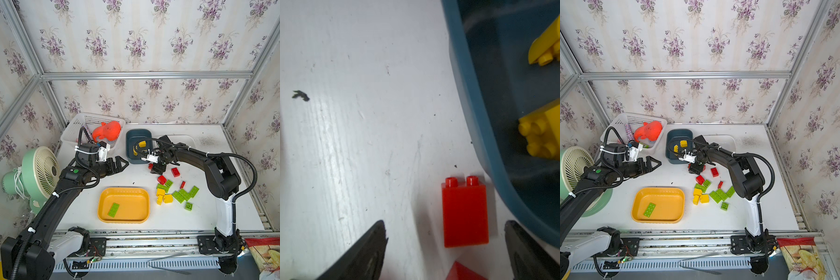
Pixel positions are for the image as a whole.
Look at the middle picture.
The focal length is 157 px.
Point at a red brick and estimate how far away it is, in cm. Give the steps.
Location: (465, 213)
Endpoints: (443, 213), (486, 210)
Apparent size = sqrt((486 - 443)^2 + (213 - 210)^2) = 43 px
Physical size ≈ 3.3 cm
Distance from the camera = focal length * physical size / apparent size = 157 * 3.3 / 43 = 12.0 cm
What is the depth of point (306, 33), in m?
0.12
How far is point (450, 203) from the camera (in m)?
0.12
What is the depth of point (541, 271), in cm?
6.3
